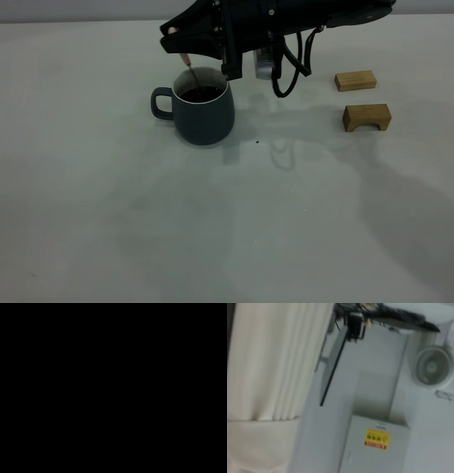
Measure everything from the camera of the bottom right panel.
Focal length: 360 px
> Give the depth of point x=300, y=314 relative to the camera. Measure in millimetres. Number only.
689
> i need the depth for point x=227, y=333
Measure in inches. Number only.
28.9
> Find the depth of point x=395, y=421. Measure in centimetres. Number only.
307.0
